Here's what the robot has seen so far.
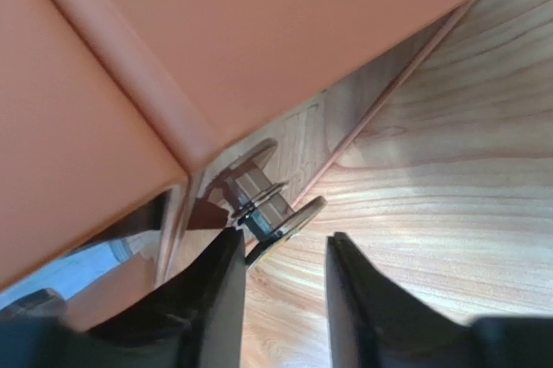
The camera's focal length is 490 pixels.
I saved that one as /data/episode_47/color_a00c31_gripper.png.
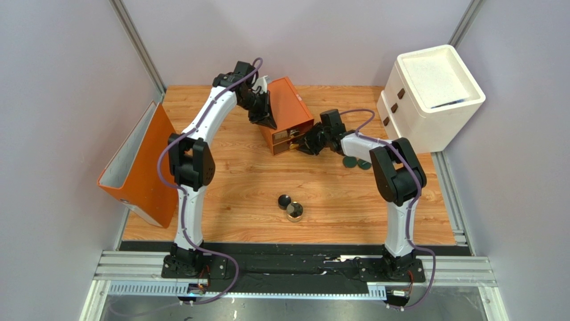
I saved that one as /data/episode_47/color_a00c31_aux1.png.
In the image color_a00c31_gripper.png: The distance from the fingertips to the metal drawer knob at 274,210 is 1.8 cm.
